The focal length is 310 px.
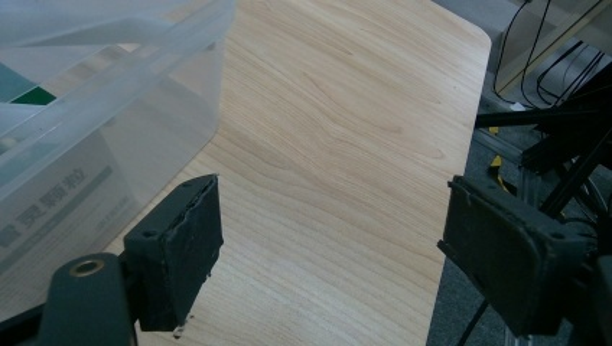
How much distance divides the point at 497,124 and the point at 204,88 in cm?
120.5

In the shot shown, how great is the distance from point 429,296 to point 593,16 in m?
1.372

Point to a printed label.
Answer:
(49, 209)

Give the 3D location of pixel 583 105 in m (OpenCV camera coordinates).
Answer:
(0.854, -0.205, 0.956)

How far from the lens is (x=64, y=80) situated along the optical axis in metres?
0.212

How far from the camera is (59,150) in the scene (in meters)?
0.098

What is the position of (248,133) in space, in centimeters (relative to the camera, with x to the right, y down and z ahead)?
(-4.1, -2.9, 22.9)

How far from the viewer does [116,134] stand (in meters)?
0.126

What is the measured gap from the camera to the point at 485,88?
1340 millimetres

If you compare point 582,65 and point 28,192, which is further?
point 582,65

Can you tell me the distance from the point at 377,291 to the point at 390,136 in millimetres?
128

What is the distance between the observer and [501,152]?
3.949 ft

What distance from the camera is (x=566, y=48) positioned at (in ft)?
4.750

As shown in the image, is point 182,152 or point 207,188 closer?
point 207,188

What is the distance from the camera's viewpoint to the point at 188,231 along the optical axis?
2.99 inches

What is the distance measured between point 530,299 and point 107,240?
181 millimetres

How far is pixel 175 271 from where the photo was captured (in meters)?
0.069

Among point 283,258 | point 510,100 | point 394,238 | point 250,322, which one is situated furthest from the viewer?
point 510,100
